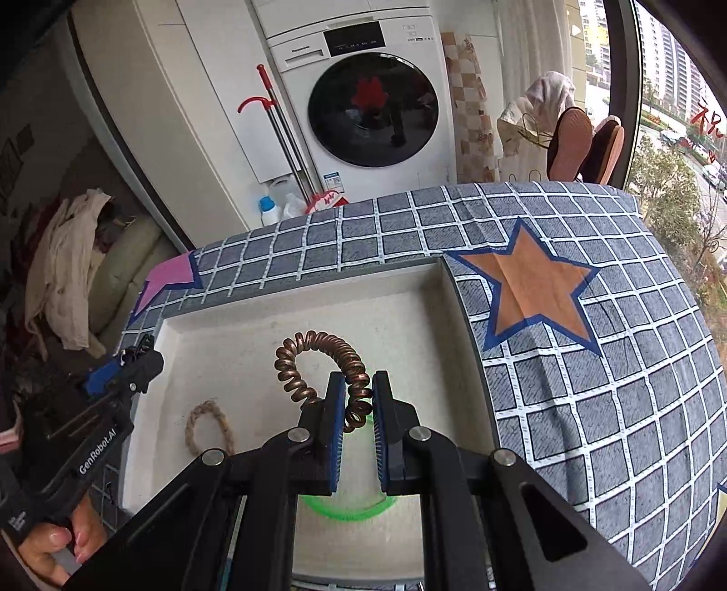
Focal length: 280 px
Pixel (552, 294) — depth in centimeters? 19.5
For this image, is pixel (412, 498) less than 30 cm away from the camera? yes
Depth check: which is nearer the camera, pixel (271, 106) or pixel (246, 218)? pixel (271, 106)
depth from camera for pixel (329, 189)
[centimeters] 114.1
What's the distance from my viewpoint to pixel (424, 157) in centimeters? 101.0
